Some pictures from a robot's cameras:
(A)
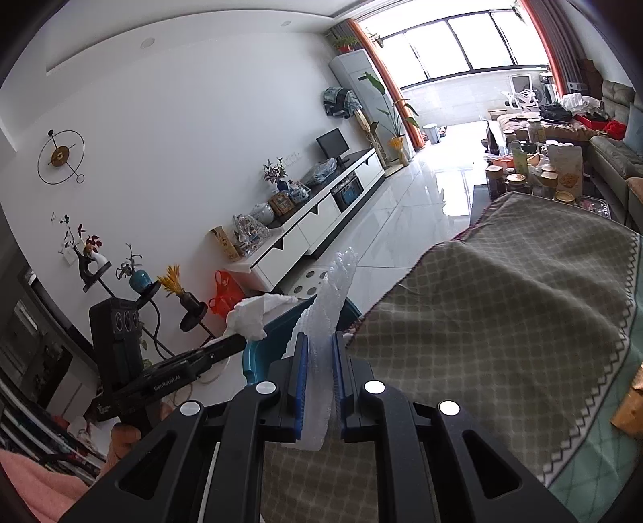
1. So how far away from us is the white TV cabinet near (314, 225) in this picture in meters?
1.91 m
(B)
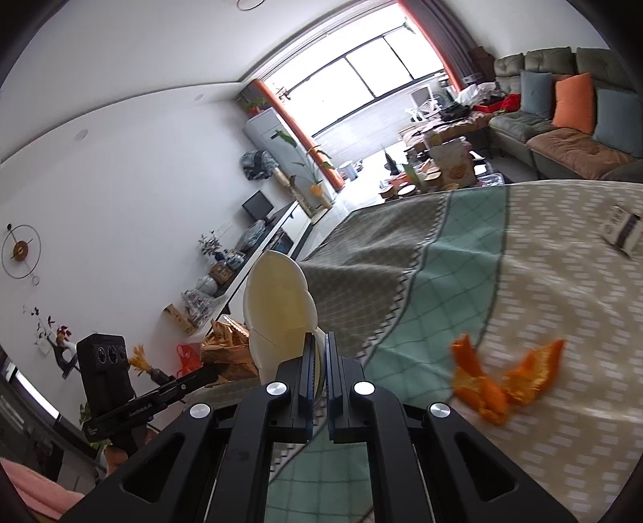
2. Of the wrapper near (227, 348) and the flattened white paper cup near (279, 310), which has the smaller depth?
the flattened white paper cup
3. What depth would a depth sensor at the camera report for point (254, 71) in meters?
2.54 m
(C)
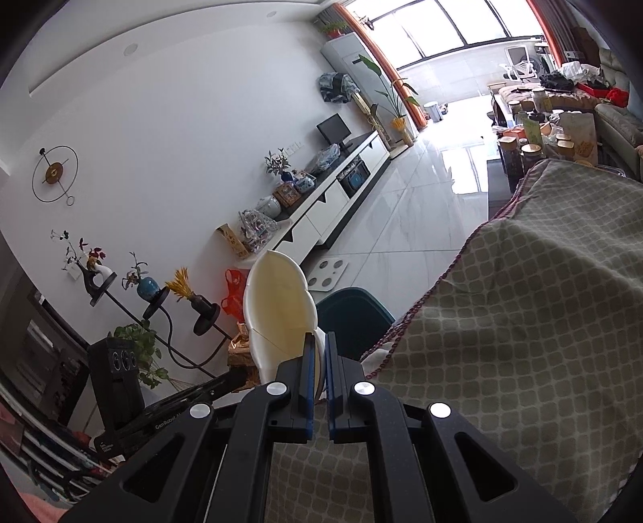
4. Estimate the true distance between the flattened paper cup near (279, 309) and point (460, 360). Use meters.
0.12 m
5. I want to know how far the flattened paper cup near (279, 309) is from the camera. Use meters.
0.13 m
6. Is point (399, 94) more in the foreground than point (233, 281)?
no
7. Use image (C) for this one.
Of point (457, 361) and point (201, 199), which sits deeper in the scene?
point (201, 199)
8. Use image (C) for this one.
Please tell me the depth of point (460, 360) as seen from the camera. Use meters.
0.13 m
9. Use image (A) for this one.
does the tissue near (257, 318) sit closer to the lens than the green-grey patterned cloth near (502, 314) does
no
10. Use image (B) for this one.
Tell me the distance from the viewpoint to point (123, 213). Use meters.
1.53 m
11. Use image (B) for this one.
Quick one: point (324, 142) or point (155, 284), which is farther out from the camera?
point (324, 142)
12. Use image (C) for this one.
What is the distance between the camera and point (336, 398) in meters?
0.08 m
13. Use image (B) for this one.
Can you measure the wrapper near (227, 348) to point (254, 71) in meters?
3.90 m
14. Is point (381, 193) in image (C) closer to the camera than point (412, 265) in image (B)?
no
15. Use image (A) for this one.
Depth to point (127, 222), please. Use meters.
1.22 m
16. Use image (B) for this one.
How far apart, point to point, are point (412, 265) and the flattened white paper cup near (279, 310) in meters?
0.17 m
